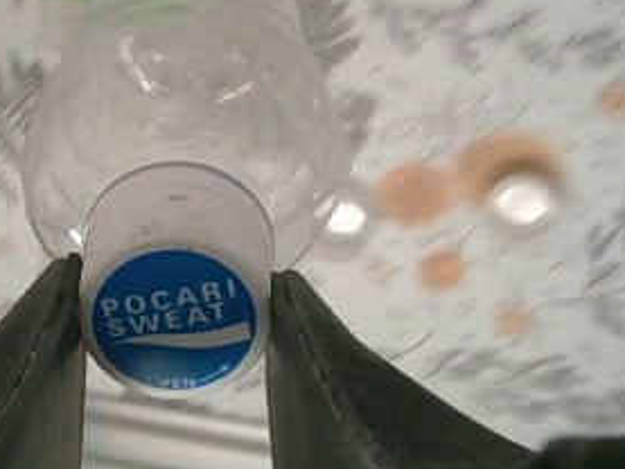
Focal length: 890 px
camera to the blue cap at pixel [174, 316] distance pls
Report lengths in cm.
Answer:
Estimated at 12.0 cm.
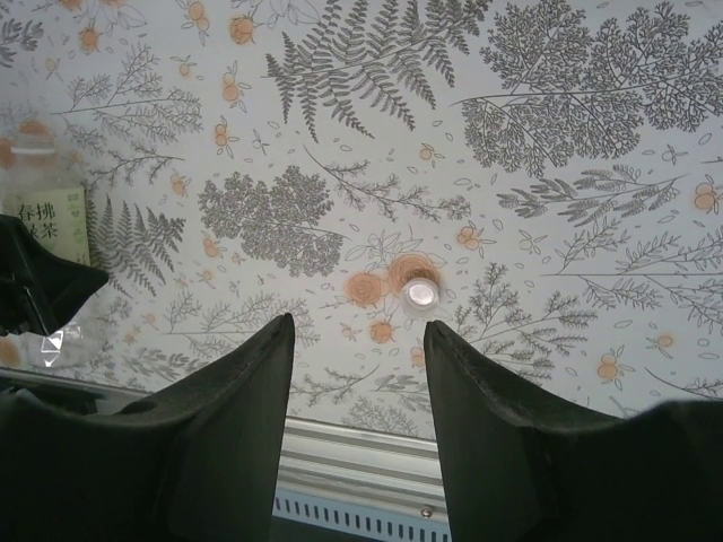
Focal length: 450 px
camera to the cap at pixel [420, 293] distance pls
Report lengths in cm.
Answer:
Estimated at 34.2 cm.
